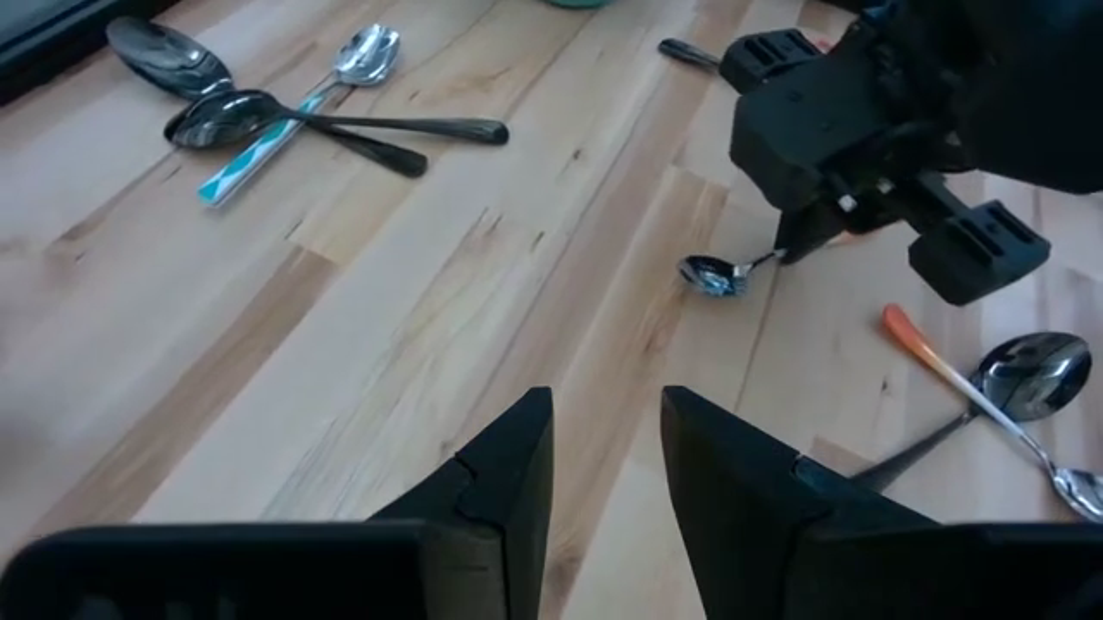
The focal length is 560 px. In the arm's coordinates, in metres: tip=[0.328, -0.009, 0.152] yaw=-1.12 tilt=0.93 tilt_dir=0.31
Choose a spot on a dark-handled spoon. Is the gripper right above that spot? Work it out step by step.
Dark-handled spoon: pixel (1031, 372)
Going straight down, the gripper lands at: (516, 554)
Offset right in the picture: about 0.278 m
Offset up in the picture: about 0.094 m
Picture right, in the arm's axes = (cos(yaw), sin(yaw)) = (cos(-1.12), sin(-1.12)) = (0.436, -0.900)
Picture up, in the arm's axes = (-sin(yaw), cos(yaw)) = (0.900, 0.436)
Move = offset right * picture right + offset up * picture up = 0.278 * (0.436, -0.900) + 0.094 * (0.900, 0.436) = (0.206, -0.209) m
Goal = tip + move = (0.328, -0.009) + (0.206, -0.209) = (0.534, -0.218) m
Length of the move = sqrt(0.206^2 + (-0.209)^2) = 0.293 m
Lined up (within 0.02 m)? 0.293 >= 0.02, so no
